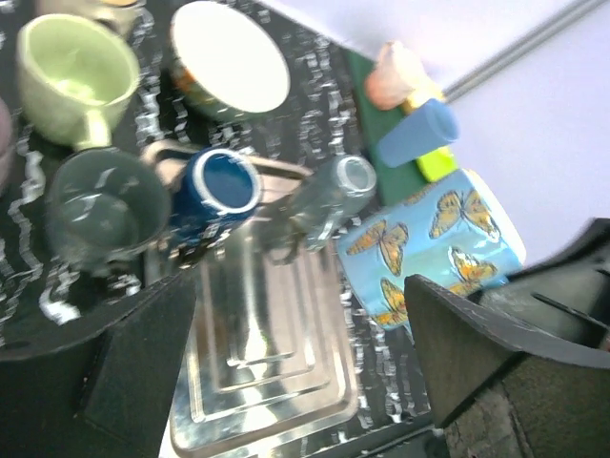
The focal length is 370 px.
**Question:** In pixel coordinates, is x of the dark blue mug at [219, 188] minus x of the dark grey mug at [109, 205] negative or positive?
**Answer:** Positive.

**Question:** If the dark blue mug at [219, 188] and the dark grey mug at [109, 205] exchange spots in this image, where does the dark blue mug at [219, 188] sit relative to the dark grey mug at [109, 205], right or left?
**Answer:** Left.

